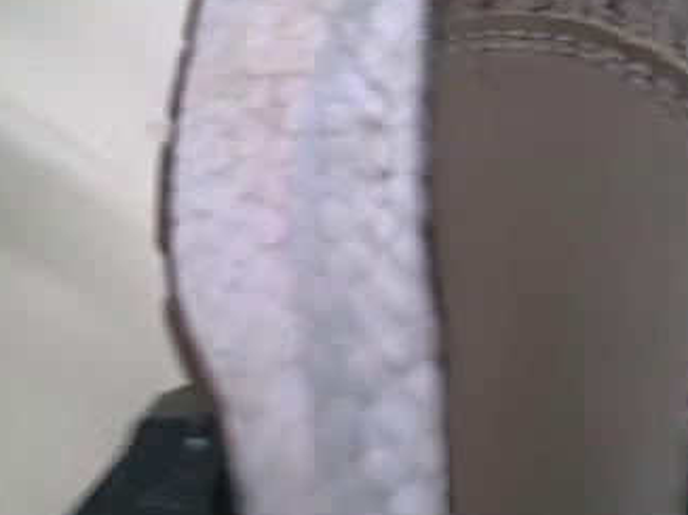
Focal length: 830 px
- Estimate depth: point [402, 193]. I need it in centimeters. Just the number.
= 6.7
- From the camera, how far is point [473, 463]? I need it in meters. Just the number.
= 0.062
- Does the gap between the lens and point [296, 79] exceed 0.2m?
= no
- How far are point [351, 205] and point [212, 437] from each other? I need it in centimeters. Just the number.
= 2.1
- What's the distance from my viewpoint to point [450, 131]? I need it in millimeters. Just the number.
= 72
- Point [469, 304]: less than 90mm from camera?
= yes
